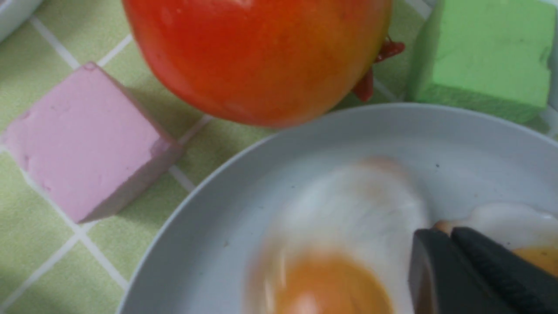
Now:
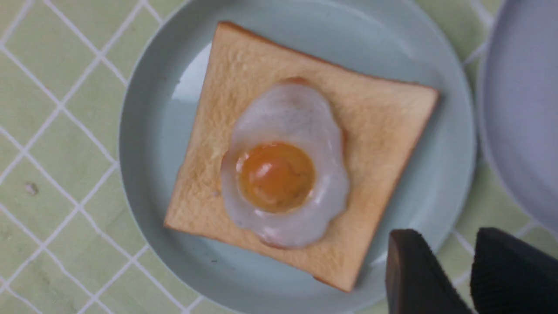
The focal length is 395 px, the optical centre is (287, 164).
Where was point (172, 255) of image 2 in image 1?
out of view
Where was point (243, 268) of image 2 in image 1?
out of view
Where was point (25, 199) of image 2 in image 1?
out of view
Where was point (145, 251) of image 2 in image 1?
out of view
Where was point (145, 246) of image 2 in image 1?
out of view
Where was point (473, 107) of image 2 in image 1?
out of view
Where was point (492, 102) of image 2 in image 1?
out of view
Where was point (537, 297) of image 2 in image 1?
on the gripper
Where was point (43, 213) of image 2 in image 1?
out of view
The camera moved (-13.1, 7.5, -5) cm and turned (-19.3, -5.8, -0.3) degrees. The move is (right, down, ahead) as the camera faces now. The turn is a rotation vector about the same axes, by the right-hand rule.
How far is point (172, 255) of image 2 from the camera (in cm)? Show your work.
Match in image 1: out of view, so can't triangulate
Depth by eye: about 22.7 cm
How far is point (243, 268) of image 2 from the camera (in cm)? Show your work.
Match in image 1: out of view, so can't triangulate
Depth by eye: about 23.7 cm
